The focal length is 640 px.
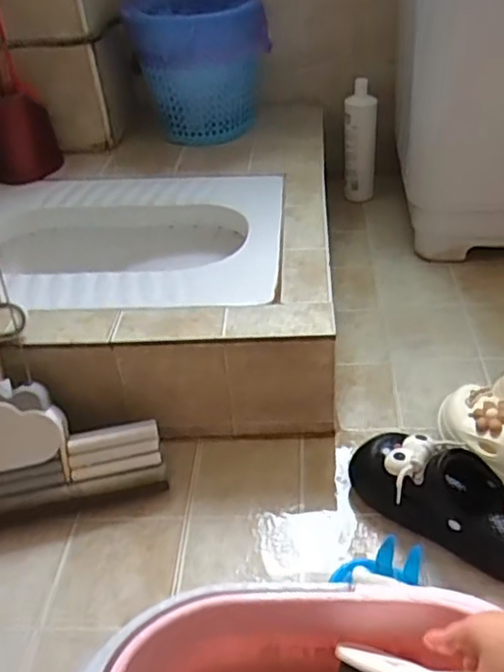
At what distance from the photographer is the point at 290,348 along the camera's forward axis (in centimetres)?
86.2

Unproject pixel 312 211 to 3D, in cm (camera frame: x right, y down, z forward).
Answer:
(10.6, -21.7, 110.9)

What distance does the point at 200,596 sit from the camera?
54.5 centimetres

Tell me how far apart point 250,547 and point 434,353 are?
0.447 meters

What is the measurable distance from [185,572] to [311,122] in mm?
1030

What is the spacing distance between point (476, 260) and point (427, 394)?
36.4cm

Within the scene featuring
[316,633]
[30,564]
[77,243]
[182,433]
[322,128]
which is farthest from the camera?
[322,128]

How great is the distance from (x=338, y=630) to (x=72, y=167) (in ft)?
3.609

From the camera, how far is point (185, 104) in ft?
4.495

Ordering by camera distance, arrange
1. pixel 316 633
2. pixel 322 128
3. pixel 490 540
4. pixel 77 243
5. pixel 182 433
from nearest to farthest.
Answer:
pixel 316 633, pixel 490 540, pixel 182 433, pixel 77 243, pixel 322 128

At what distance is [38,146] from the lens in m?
1.362

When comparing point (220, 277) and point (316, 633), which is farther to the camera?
point (220, 277)

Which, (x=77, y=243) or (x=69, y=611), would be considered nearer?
(x=69, y=611)

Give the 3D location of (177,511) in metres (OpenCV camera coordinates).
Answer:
(-0.097, 0.232, 0.870)

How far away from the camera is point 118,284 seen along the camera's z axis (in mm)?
1033

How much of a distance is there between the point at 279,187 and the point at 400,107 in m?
0.548

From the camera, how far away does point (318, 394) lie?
901 mm

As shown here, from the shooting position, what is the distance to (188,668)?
0.570 metres

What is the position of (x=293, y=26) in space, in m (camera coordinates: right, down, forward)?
(0.093, -0.679, 1.389)

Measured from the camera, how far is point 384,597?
53.6 centimetres

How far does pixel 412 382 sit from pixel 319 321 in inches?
9.74

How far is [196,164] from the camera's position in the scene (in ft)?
4.452

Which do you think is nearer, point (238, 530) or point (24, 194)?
point (238, 530)
